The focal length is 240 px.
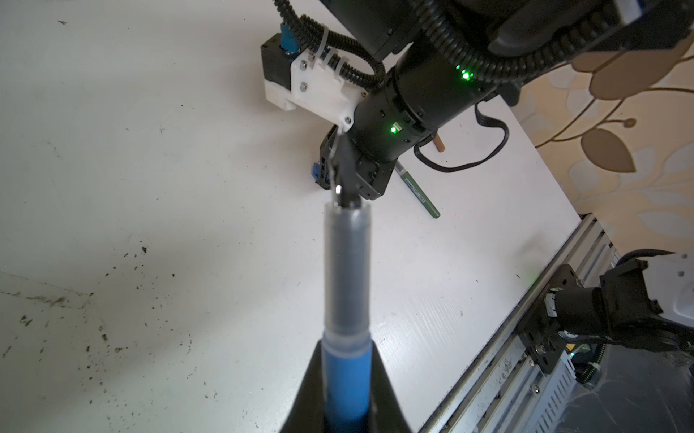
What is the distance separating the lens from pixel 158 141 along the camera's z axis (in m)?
0.249

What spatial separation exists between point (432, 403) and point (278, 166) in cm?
31.1

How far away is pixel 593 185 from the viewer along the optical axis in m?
0.545

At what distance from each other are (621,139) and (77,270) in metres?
0.850

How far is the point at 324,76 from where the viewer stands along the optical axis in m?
0.205

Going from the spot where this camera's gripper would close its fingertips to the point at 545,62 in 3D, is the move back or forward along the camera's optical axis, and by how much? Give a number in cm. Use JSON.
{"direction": "forward", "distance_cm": 1.8}

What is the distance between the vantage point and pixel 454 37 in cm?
12.5

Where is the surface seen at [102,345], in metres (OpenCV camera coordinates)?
(-0.189, 0.094, 0.187)

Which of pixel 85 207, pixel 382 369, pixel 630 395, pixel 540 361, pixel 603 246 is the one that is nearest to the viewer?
pixel 382 369

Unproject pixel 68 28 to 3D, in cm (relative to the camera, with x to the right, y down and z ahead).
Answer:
(-28.8, -18.2, 25.1)

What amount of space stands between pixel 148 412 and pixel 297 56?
0.955 ft

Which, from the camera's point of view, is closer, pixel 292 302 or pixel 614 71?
pixel 292 302

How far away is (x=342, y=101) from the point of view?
0.214 m

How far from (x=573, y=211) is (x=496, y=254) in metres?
0.295

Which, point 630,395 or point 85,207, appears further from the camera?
point 630,395

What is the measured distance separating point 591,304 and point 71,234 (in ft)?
1.948

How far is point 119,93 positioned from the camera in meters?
0.249

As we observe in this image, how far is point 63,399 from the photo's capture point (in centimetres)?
17.2

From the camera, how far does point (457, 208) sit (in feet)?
1.274

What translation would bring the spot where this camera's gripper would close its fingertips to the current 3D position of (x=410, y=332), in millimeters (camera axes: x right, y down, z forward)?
(78, 80, 196)

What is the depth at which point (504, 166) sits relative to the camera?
478mm

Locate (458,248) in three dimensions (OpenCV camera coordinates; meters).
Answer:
(0.167, 0.046, 0.362)

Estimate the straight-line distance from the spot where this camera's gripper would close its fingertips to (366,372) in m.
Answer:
0.037

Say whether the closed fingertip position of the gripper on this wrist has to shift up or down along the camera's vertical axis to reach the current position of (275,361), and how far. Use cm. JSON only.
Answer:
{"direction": "down", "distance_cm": 7.8}

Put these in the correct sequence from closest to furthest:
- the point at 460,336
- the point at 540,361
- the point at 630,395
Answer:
the point at 460,336
the point at 540,361
the point at 630,395

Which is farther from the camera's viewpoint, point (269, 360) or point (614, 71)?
point (614, 71)

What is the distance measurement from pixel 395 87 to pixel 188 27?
0.991 feet
